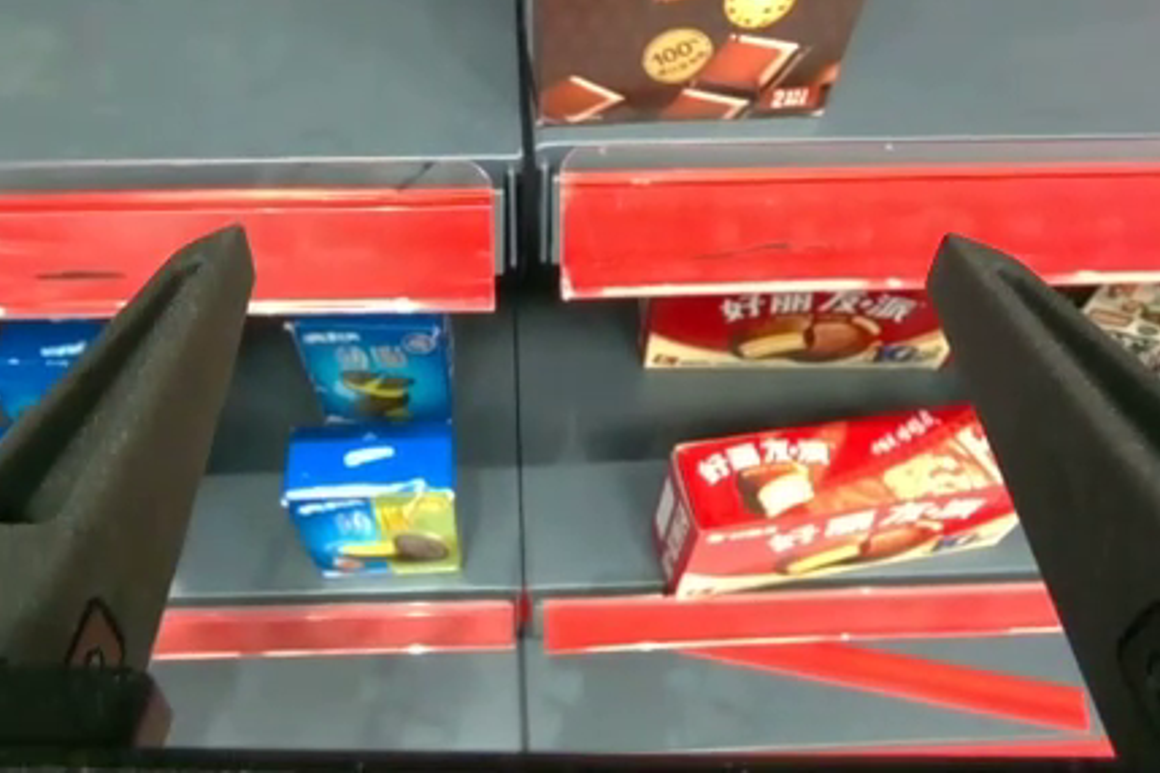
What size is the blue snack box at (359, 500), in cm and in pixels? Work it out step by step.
Physical size ≈ 9.5 cm
Edge pixels: (282, 504), (452, 496)
Size in the image = √((452 - 282)² + (504 - 496)²) = 170 px
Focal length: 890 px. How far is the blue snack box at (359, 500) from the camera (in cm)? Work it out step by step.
Depth = focal length × physical size / size in the image = 890 × 9.5 / 170 = 49.7 cm
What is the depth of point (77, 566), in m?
0.08
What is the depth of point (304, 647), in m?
0.58
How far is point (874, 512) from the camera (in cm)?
50.7
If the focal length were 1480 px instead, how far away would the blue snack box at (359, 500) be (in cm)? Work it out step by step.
Depth = focal length × physical size / size in the image = 1480 × 9.5 / 170 = 82.7 cm
